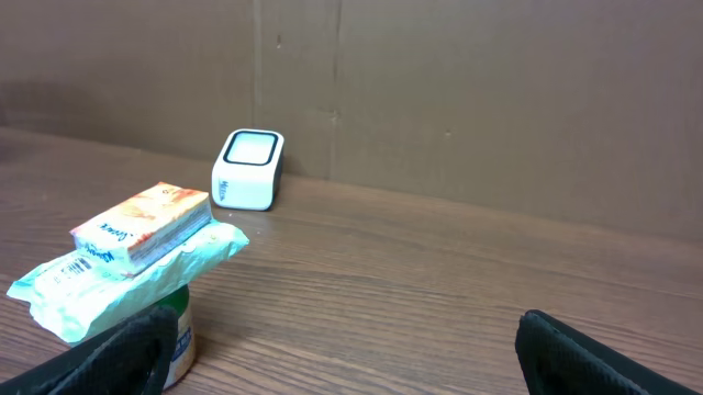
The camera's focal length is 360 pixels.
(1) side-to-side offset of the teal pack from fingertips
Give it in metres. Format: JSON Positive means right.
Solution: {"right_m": -0.156}
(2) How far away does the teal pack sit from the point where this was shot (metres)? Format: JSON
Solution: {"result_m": 0.205}
